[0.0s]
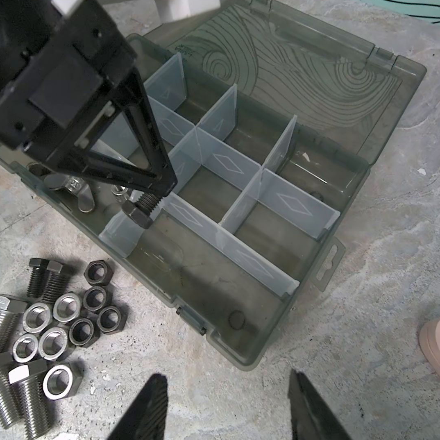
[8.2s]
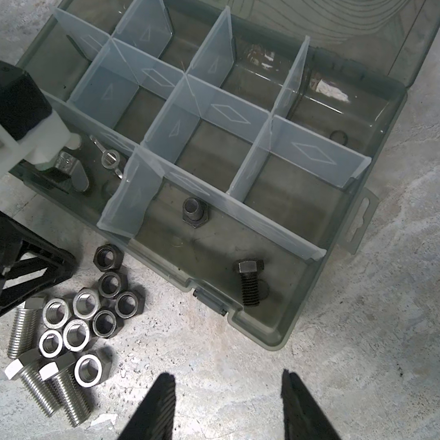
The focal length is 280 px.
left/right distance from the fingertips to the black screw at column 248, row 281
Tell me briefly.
Just about 2.1 centimeters to the right.
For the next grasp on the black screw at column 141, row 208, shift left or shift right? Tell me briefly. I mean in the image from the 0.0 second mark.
Left, as far as I can tell.
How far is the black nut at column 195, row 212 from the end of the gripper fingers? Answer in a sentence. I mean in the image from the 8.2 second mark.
The gap is 13.7 centimeters.
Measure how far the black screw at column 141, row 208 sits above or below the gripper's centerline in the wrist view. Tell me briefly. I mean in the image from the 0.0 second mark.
1.5 centimeters up in the wrist view.
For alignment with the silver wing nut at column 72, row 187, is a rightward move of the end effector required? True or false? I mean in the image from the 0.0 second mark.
false
